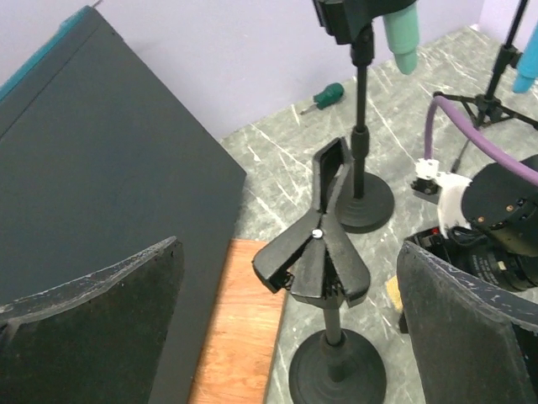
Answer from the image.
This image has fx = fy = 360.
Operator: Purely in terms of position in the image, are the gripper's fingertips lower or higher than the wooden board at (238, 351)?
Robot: Higher.
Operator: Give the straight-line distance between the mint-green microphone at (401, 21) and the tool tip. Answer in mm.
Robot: ~281 mm.
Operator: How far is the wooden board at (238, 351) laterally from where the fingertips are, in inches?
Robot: Left: 2.9 in.
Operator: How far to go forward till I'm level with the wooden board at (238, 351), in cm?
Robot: ~5.4 cm.
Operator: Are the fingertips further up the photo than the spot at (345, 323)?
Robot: Yes.
